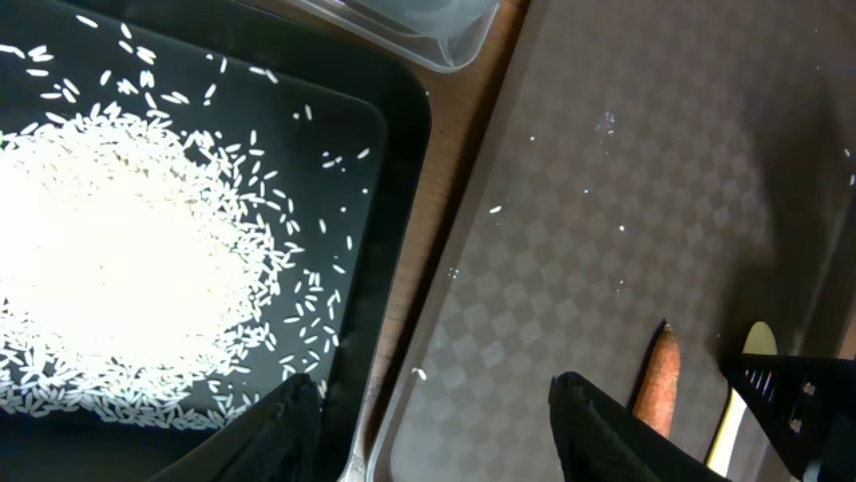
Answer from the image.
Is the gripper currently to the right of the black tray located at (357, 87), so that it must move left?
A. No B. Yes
B
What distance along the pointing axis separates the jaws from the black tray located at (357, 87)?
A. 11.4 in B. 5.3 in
B
